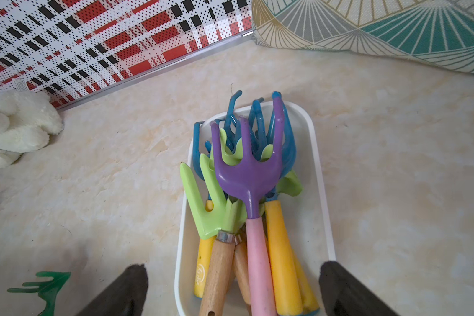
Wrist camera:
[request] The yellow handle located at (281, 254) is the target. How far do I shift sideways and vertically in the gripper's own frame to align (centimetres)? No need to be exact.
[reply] right 5 cm, down 7 cm
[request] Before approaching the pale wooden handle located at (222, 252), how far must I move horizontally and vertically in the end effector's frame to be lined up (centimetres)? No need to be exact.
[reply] left 1 cm, down 8 cm
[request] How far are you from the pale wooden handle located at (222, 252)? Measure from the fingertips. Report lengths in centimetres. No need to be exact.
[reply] roughly 11 cm
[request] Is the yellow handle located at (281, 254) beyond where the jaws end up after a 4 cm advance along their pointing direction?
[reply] yes
